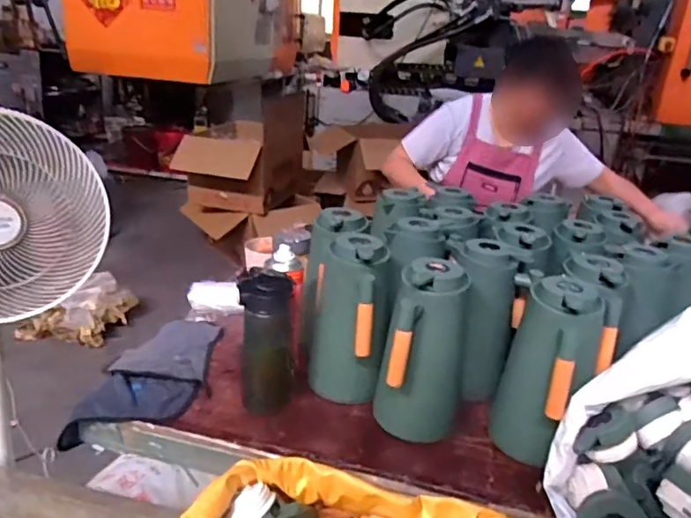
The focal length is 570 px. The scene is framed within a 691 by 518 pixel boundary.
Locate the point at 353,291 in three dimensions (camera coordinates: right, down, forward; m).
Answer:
(0.013, 0.048, 0.853)

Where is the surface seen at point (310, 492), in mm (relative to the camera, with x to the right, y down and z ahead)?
(-47, 314, 766)

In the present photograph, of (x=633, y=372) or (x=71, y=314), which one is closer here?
(x=633, y=372)

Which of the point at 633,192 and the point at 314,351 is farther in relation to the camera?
the point at 633,192

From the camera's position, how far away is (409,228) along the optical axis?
0.991 metres

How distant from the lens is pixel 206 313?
1.151m

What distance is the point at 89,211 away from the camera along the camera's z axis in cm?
99.8

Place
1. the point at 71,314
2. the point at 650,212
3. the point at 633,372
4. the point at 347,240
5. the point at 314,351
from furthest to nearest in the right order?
the point at 71,314 > the point at 650,212 > the point at 314,351 > the point at 347,240 > the point at 633,372

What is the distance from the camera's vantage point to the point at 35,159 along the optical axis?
92.8 cm

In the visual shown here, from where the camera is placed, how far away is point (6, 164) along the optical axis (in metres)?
0.912

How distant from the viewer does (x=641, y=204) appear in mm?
1823

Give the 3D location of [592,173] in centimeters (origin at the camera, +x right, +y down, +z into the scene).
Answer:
(87.4, -30.1, 200.7)

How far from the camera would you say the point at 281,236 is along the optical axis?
1083mm

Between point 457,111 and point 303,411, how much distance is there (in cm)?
124.2

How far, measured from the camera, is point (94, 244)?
1.036m

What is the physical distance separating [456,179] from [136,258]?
5.035 feet

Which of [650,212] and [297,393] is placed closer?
[297,393]

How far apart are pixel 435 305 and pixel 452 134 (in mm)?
1176

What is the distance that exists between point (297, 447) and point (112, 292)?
1837 millimetres

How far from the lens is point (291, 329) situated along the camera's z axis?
87.6cm

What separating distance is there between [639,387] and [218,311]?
776 millimetres

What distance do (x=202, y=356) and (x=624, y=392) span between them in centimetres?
67.1

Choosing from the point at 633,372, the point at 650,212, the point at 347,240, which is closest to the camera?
the point at 633,372
